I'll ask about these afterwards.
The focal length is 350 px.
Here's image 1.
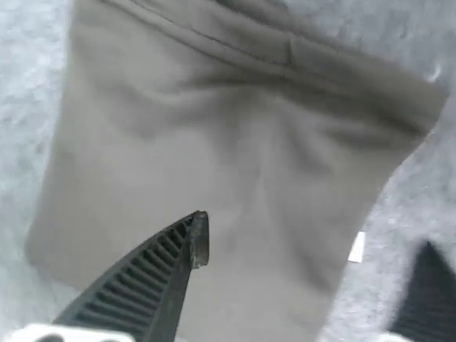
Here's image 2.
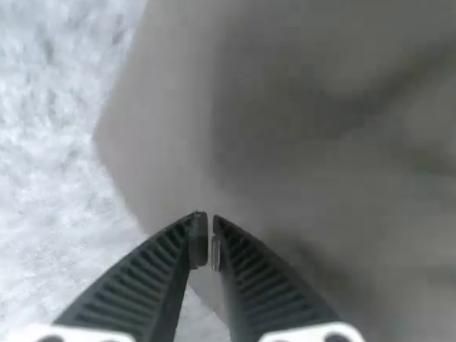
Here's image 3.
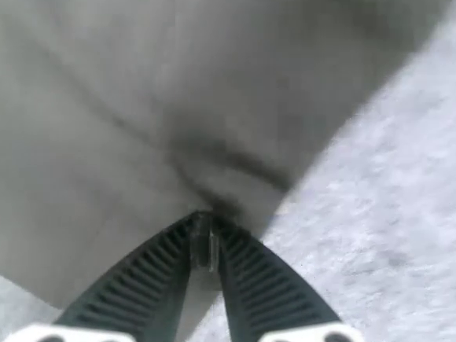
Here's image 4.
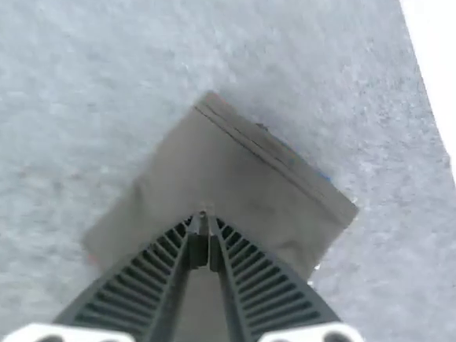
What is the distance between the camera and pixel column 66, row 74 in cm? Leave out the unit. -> 33.5
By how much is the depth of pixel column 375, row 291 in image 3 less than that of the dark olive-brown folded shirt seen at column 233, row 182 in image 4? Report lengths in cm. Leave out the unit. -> 6.0
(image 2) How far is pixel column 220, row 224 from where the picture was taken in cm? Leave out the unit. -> 12.5
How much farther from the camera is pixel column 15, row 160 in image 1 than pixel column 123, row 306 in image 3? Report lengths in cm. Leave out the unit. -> 11.9
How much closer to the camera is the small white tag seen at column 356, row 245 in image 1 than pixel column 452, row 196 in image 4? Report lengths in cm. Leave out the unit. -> 24.1
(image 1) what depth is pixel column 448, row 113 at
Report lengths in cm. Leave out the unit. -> 15.9
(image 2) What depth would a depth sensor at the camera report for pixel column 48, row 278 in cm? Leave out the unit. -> 23.3
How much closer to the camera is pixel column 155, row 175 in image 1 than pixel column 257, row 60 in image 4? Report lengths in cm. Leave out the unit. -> 19.8
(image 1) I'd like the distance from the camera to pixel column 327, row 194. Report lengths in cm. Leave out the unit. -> 17.8
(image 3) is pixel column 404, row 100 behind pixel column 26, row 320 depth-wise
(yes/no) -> no
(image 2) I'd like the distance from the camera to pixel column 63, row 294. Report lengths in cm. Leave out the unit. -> 23.8
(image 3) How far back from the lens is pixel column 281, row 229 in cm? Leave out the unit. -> 22.2
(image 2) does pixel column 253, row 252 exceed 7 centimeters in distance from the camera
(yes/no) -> yes
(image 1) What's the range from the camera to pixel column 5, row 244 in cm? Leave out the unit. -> 22.1
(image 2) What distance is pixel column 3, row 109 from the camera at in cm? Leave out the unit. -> 18.9
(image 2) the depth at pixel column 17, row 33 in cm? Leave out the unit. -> 17.3
